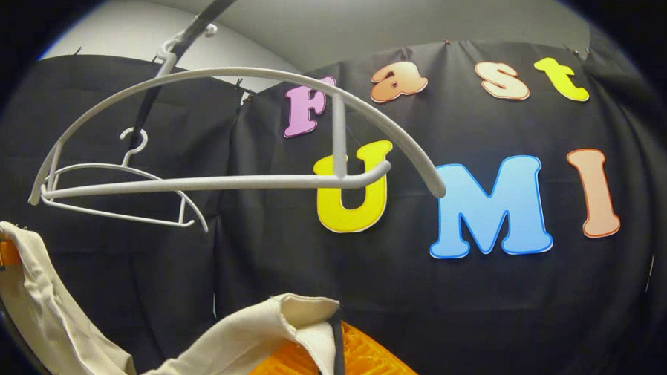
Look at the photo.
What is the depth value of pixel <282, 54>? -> About 226 centimeters.
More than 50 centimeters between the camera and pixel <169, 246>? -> Yes.
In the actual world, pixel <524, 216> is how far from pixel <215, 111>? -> About 141 centimeters.
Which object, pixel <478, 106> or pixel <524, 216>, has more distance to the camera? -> Pixel <478, 106>.
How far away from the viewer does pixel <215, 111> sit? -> About 113 centimeters.
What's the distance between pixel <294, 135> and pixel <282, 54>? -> About 199 centimeters.
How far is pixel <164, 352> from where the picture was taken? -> About 62 centimeters.
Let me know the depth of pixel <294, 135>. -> About 98 centimeters.
